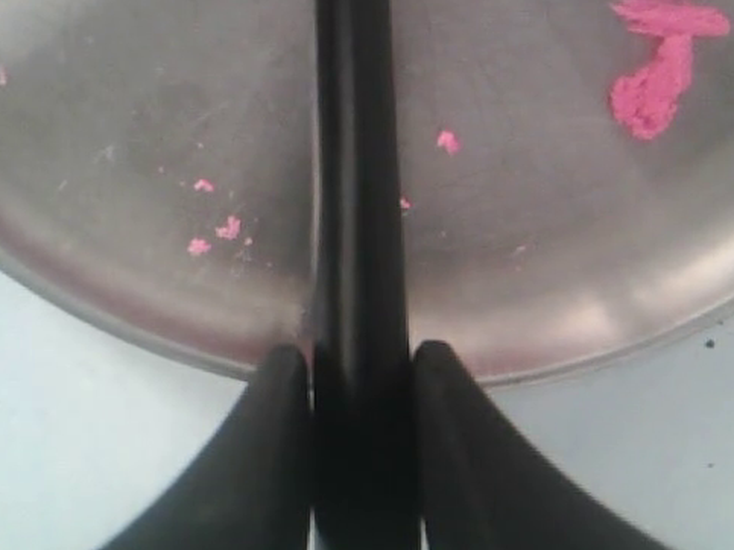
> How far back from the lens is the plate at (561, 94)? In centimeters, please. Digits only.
14.9
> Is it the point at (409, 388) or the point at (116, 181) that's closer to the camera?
point at (409, 388)
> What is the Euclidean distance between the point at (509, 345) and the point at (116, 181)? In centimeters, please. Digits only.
8.4
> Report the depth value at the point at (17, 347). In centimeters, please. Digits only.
15.8
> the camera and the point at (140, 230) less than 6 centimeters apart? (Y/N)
N
